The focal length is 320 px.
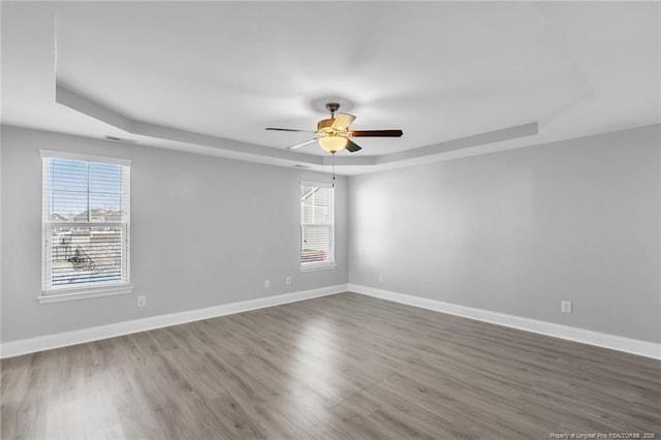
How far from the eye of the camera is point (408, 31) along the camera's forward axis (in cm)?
197

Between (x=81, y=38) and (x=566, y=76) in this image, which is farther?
(x=566, y=76)

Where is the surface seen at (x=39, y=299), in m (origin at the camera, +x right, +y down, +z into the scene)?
(-3.18, 0.86, 3.53)

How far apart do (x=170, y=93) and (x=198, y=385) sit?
8.48ft

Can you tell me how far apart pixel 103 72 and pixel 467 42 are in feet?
8.78

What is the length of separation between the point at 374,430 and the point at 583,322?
3.16 metres

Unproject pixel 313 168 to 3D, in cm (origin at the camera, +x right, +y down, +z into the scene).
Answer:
(-31, -94, 593)

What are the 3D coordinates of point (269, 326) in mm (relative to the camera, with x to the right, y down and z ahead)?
(-830, 1444, 4363)

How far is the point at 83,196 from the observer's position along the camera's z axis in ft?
12.5

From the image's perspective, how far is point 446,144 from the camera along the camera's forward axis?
15.2 feet

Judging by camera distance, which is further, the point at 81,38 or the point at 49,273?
the point at 49,273

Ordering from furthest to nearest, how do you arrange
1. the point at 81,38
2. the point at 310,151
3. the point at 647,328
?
the point at 310,151 → the point at 647,328 → the point at 81,38

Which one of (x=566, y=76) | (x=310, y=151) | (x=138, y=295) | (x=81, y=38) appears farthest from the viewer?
(x=310, y=151)

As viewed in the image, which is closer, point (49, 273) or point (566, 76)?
point (566, 76)

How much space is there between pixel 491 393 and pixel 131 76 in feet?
12.7

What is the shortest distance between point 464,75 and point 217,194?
3.72 m

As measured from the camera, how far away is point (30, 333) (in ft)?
11.5

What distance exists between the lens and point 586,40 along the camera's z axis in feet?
5.93

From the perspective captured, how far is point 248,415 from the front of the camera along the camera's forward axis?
91.6 inches

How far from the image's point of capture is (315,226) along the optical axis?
6301 millimetres

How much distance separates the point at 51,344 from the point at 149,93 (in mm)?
2996

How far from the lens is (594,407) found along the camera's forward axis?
7.95ft

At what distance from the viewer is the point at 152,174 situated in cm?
432
